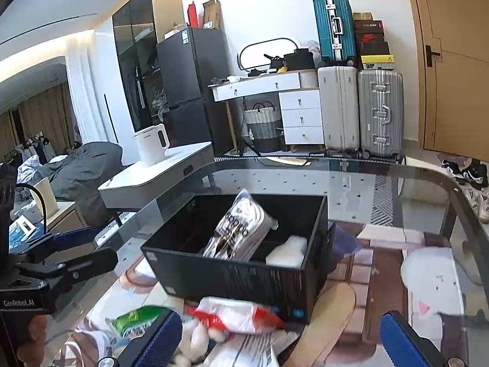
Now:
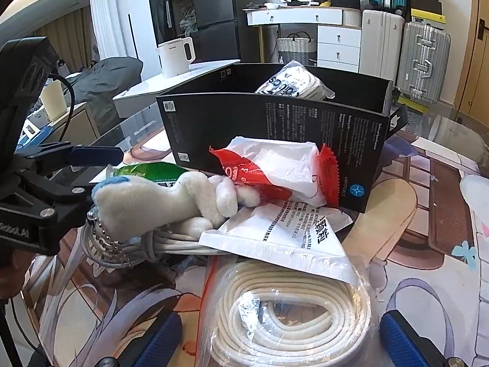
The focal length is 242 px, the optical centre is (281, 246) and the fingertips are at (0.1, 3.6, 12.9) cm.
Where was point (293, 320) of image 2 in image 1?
out of view
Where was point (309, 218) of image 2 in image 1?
[264, 342]
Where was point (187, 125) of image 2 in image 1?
[168, 272]
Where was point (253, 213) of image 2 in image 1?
[225, 345]
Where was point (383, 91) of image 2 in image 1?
[316, 211]
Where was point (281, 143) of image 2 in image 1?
[233, 302]
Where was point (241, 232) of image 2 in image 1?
[217, 365]
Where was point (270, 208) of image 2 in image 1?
[237, 338]
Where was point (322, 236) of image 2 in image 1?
[268, 361]
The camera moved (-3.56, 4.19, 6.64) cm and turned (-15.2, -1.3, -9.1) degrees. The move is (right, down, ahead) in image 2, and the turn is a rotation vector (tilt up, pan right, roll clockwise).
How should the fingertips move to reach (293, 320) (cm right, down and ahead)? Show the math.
In image 1: out of view, so can't triangulate
Depth by eye ≈ 10.5 cm
Right of the camera = (x - centre x) * depth / focal length = (293 - 281) * 10.5 / 242 = 0.5 cm
Down from the camera = (y - centre y) * depth / focal length = (320 - 246) * 10.5 / 242 = 3.2 cm
From the fingertips = (right, down, depth) - fingertips = (0.5, 3.2, 10.5) - (0.1, 3.6, 12.9) = (0.4, -0.4, -2.4) cm
Would the fingertips close on that exact spot? yes
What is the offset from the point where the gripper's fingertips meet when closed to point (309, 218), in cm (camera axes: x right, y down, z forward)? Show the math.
In image 1: (264, 342)
Lens distortion: too large to triangulate
Depth by eye ≈ 13.2 cm
Right of the camera = (x - centre x) * depth / focal length = (309 - 281) * 13.2 / 242 = 1.5 cm
Down from the camera = (y - centre y) * depth / focal length = (218 - 246) * 13.2 / 242 = -1.5 cm
From the fingertips = (right, down, depth) - fingertips = (1.5, -1.5, 13.2) - (0.1, 3.6, 12.9) = (1.4, -5.1, 0.3) cm
Would the fingertips close on that exact spot? no
